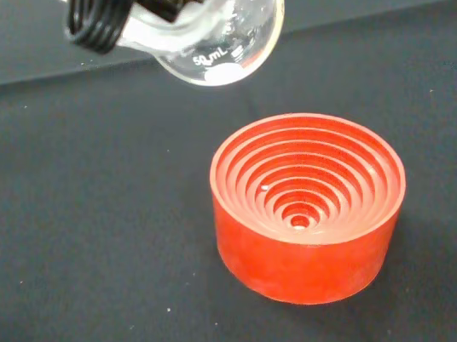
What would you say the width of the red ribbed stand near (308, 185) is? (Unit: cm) Around 8.6 cm across.
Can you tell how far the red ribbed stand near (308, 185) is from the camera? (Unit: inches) 11.5 in.
